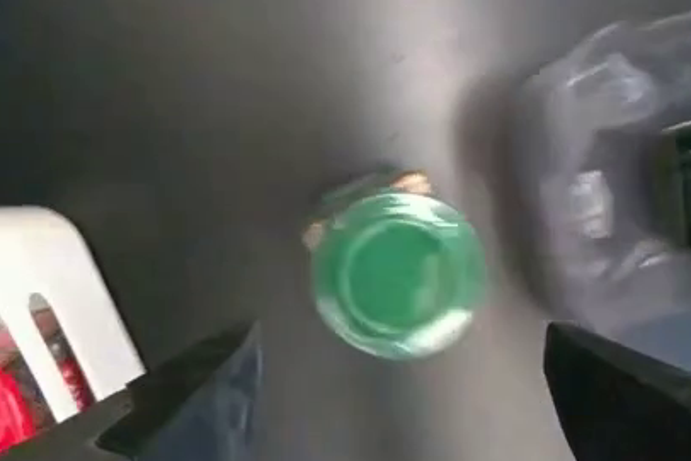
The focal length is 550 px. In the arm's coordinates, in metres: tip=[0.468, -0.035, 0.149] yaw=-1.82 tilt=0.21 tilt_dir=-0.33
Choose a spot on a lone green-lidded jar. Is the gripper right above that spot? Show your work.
Lone green-lidded jar: pixel (399, 273)
Going straight down, the gripper lands at: (398, 315)
Offset right in the picture ~ -0.001 m
Offset up in the picture ~ 0.010 m
Picture right, in the arm's axes = (cos(yaw), sin(yaw)) = (cos(-1.82), sin(-1.82)) = (-0.247, -0.969)
Picture up, in the arm's axes = (-sin(yaw), cos(yaw)) = (0.969, -0.247)
Move = offset right * picture right + offset up * picture up = -0.001 * (-0.247, -0.969) + 0.010 * (0.969, -0.247) = (0.010, -0.002) m
New position = tip + move = (0.468, -0.035) + (0.010, -0.002) = (0.478, -0.037) m
Distance to move = sqrt(0.010**2 + (-0.002)**2) = 0.010 m
Lined up (within 0.02 m)? 0.010 < 0.02, so yes
